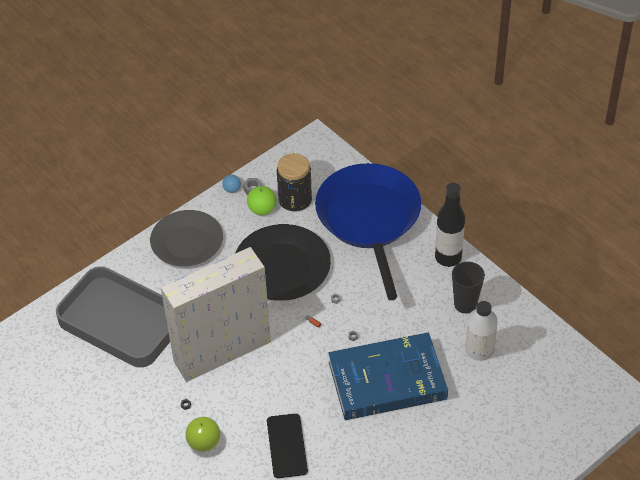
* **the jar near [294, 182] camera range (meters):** 3.27
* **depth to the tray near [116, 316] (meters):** 3.17
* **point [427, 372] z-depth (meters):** 3.02
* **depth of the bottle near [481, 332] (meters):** 3.00
